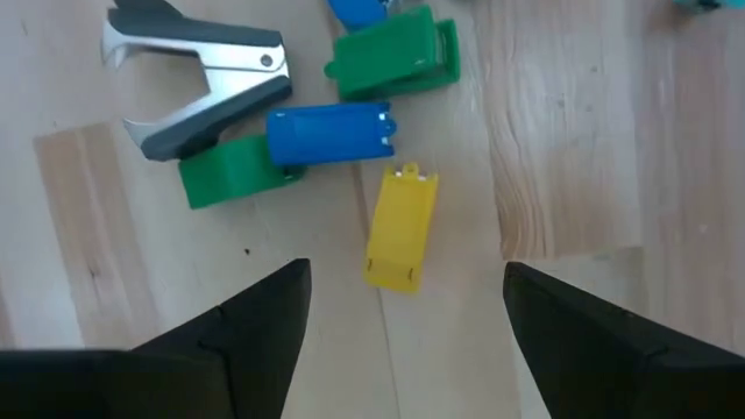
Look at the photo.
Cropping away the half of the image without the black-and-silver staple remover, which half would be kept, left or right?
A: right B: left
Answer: B
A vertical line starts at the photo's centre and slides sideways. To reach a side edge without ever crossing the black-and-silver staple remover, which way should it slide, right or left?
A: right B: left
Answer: A
